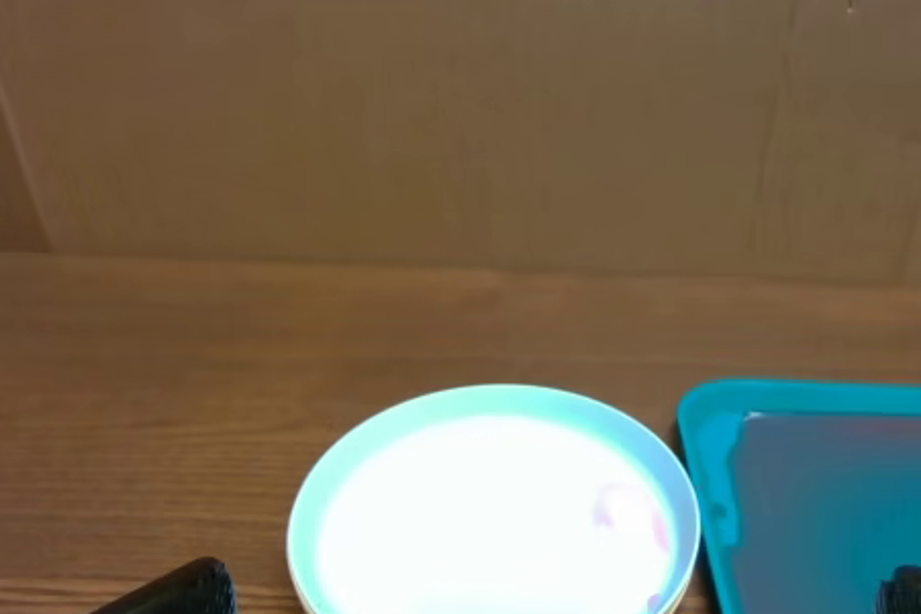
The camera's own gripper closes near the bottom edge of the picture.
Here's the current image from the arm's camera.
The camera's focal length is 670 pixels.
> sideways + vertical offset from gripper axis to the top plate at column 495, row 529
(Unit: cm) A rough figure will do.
The sideways and vertical offset from the gripper's axis to the top plate at column 495, row 529 is 3 centimeters left and 15 centimeters down.
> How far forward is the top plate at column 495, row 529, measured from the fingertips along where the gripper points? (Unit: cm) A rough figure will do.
19 centimeters in the pointing direction.
